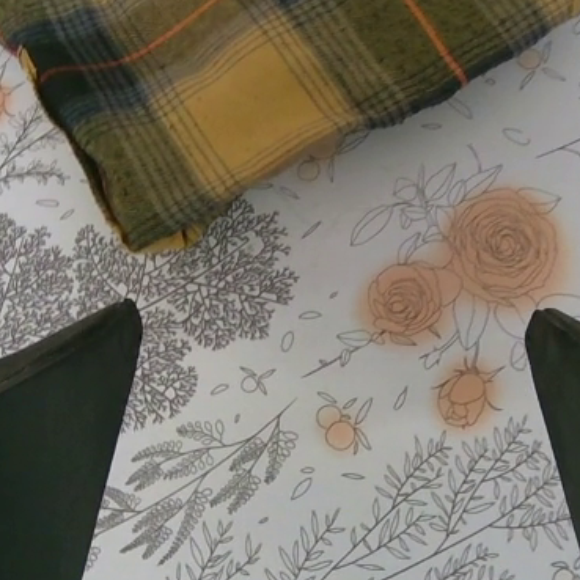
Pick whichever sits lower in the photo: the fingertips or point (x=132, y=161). the fingertips
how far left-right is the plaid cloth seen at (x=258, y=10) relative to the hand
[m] 0.028 metres to the left
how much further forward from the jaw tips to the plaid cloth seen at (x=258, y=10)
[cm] 12.2 centimetres
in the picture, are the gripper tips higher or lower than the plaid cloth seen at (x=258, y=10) lower
